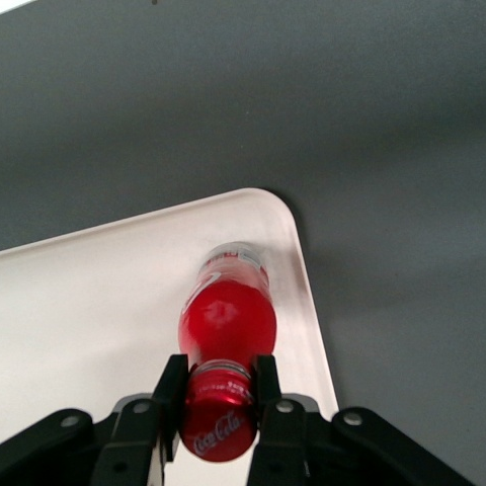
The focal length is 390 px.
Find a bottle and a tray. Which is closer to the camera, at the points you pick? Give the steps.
Bottle: at (227, 326), depth ≈ 16.6 cm
Tray: at (28, 331), depth ≈ 32.1 cm
Compare the depths: 16.6 < 32.1
Closer to the camera: bottle
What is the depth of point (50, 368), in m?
0.323
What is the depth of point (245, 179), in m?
0.294
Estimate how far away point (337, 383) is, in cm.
30.7
